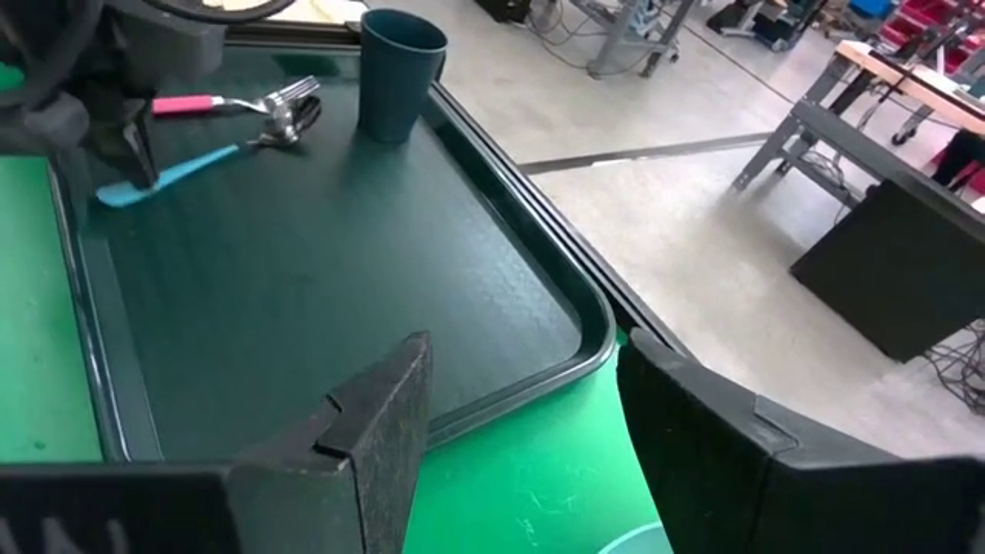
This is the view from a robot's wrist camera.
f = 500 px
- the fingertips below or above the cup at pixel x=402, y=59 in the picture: Below
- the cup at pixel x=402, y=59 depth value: 18 inches
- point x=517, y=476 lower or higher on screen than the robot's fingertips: Lower
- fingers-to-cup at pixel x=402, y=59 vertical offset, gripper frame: Up by 3 inches
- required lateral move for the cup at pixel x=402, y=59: Left
